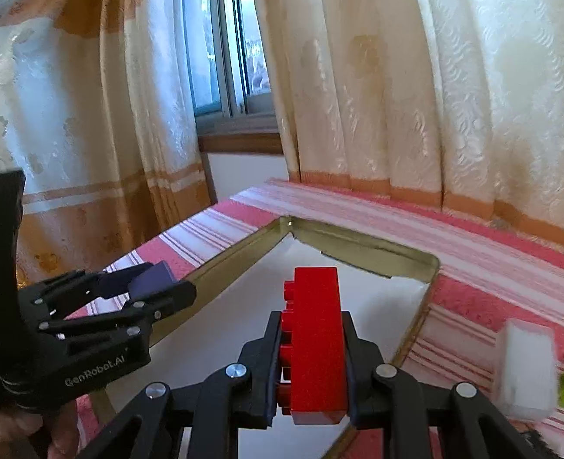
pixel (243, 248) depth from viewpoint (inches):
11.7
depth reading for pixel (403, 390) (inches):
2.2
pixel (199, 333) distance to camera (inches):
9.4
